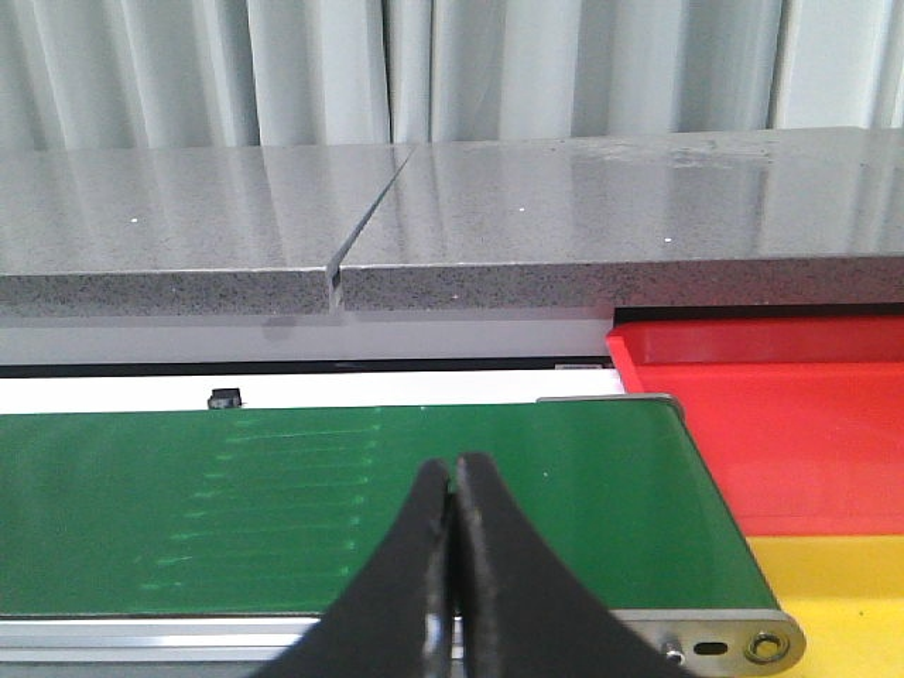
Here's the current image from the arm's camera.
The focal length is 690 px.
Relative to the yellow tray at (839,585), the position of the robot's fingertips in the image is higher.
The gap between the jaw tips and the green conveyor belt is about 22.9 cm.
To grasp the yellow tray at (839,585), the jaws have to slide right.
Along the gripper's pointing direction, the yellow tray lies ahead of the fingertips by 17.4 cm.
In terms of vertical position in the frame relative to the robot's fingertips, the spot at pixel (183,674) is further down.
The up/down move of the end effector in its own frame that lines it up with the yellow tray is 16.5 cm down.
